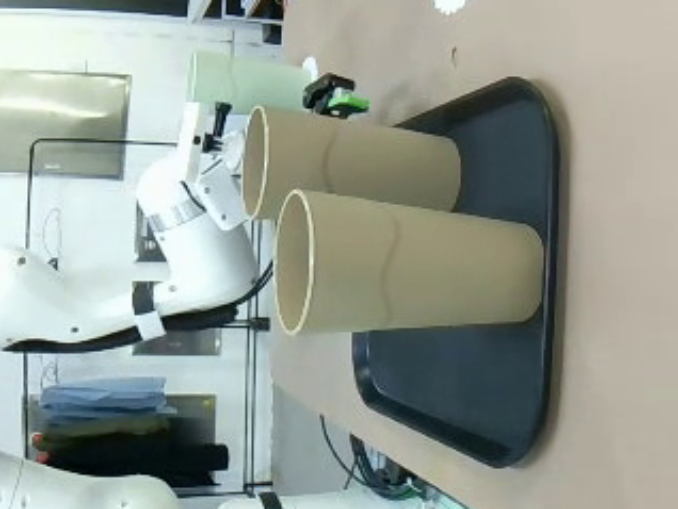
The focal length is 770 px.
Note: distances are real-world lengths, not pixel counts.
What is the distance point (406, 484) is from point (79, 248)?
3.65 m

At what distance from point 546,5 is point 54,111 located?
4.20 metres

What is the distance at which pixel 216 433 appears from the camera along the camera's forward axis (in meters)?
4.28

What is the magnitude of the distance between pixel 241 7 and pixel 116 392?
7.002 ft

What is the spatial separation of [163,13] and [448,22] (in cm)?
429.4

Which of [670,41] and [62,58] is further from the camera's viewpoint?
[62,58]

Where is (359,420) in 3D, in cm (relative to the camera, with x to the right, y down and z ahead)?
(2.1, 17.1, 78.9)

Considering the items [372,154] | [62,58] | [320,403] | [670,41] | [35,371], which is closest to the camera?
[670,41]

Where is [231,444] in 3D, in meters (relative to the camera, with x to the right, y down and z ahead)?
(-0.616, 1.072, 4.300)

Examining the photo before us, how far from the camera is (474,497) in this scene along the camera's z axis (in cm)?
54.6

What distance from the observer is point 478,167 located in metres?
0.57

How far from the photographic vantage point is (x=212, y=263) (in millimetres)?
854

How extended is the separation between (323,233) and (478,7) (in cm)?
27.0

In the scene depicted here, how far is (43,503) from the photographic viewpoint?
2.992ft

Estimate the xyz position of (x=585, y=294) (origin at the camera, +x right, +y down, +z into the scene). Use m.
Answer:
(0.145, 0.022, 0.442)

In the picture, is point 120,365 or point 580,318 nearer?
point 580,318

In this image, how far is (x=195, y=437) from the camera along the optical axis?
424.0 centimetres

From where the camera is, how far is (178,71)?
14.758ft

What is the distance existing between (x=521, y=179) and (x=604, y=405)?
0.546ft

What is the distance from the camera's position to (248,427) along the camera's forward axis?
4333 mm

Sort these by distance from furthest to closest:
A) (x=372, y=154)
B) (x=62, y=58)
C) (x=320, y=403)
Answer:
(x=62, y=58), (x=320, y=403), (x=372, y=154)

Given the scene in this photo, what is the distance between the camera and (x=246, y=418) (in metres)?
4.34

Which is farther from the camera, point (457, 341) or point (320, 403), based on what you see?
point (320, 403)
